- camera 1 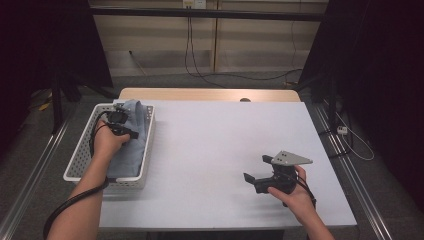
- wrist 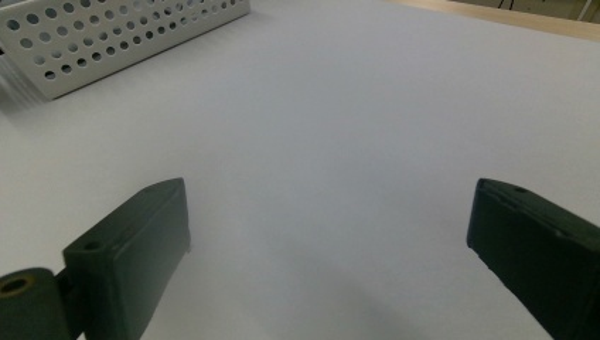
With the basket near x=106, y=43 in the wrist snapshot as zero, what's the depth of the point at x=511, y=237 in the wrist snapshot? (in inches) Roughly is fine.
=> -9
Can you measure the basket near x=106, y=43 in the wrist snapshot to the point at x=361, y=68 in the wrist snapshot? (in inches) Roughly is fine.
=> 10
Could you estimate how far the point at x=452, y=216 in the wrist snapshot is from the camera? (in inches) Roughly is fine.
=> 7
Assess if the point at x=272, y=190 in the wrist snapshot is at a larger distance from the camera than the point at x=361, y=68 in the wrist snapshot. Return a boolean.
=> false
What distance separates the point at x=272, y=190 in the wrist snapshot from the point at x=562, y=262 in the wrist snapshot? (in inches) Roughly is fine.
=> 6
